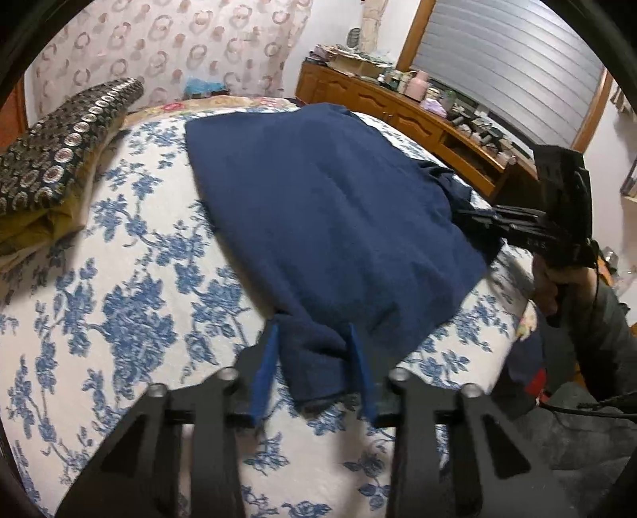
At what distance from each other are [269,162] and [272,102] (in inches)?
53.61

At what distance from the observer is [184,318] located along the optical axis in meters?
0.125

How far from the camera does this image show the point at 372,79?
137.3cm

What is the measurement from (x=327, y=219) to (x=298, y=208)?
0.075ft

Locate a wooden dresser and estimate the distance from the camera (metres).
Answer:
(418, 120), 1.142 metres

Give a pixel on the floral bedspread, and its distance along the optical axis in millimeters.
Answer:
(120, 303), 116 millimeters

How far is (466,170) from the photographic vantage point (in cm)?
102.8

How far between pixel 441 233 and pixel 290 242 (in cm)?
14.6

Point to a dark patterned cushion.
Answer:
[60, 148]

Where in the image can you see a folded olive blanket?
[40,231]

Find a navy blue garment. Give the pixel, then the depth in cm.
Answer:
(319, 207), 17.8 cm

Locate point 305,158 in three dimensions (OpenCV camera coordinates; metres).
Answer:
(-0.010, -0.099, 0.212)

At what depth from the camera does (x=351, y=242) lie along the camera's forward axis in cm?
16.2

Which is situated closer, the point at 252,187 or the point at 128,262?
the point at 128,262

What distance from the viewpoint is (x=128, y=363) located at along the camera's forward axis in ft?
0.320

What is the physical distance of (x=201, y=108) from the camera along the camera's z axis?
0.978m

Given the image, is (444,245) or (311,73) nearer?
(444,245)

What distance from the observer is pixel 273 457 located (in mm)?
91

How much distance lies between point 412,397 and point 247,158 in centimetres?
21.7

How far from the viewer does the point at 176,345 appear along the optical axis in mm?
114

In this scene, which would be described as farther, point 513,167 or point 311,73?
point 311,73

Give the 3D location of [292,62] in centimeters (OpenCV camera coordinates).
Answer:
(-21.4, -182.6, 164.2)
